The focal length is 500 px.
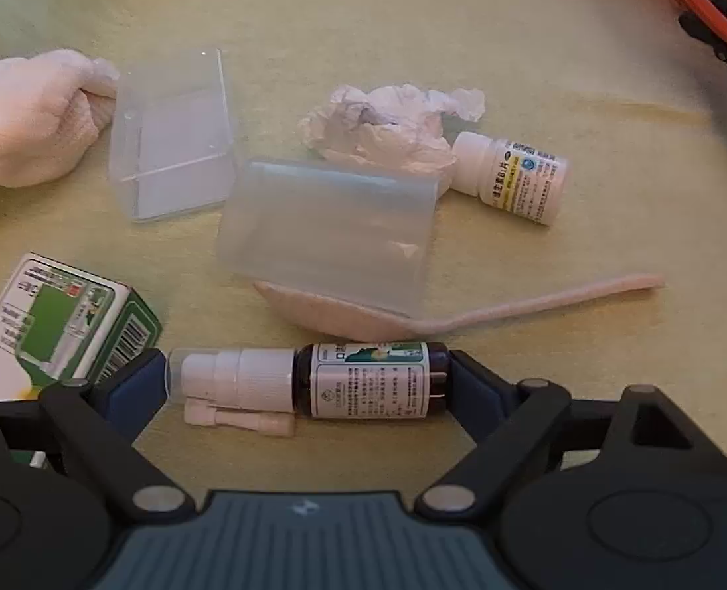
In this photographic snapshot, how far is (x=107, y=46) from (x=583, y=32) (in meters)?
0.31

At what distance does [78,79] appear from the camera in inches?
7.12

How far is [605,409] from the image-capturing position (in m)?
0.09

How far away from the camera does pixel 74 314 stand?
0.14 m

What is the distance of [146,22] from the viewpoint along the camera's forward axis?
0.29 m

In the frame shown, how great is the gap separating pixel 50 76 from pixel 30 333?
116 millimetres

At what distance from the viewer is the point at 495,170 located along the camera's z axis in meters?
0.18

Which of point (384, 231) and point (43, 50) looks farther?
point (43, 50)

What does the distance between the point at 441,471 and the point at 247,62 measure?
229 mm

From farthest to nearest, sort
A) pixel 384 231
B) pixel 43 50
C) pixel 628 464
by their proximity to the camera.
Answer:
pixel 43 50, pixel 384 231, pixel 628 464

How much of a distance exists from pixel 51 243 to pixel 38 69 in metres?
0.08

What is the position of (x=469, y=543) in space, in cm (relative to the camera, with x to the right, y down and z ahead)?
(1.4, 3.2, 5.7)

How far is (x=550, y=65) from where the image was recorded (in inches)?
9.51

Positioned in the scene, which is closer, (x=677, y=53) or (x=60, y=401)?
(x=60, y=401)

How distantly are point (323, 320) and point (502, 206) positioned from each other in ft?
0.28

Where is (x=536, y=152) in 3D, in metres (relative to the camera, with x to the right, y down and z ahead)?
(0.067, -0.052, 0.178)

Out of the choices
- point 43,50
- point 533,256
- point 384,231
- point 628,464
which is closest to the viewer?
point 628,464

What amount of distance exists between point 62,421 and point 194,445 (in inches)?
3.29

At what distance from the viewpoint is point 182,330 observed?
17.6cm

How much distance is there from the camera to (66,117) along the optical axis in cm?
18.3

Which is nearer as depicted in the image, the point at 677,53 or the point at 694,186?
the point at 694,186

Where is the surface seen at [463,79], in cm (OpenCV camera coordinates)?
(5.3, -10.8, 23.7)

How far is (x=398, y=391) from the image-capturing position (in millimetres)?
143
